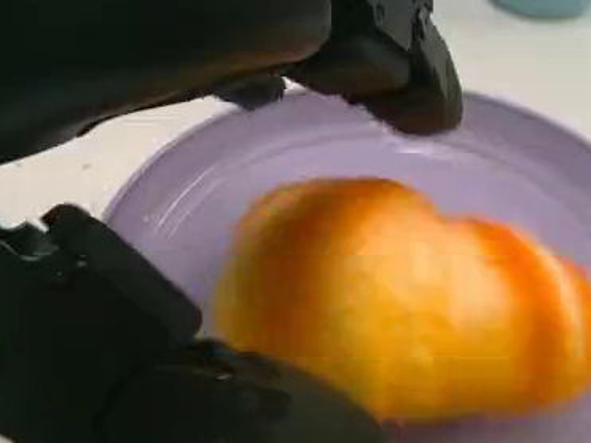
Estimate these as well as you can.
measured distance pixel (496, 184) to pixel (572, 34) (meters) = 0.13
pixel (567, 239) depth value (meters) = 0.22
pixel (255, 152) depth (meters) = 0.26
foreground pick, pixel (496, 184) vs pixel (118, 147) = pixel (496, 184)
